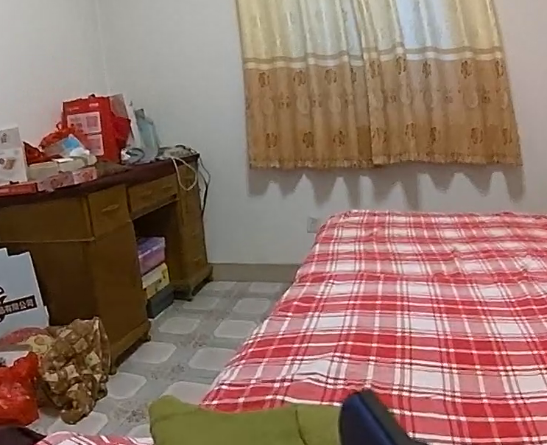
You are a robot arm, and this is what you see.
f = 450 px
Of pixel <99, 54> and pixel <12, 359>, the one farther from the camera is pixel <99, 54>.
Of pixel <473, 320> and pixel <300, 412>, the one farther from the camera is pixel <473, 320>.
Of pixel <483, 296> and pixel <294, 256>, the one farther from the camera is pixel <294, 256>.
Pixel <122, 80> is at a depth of 2.5m.
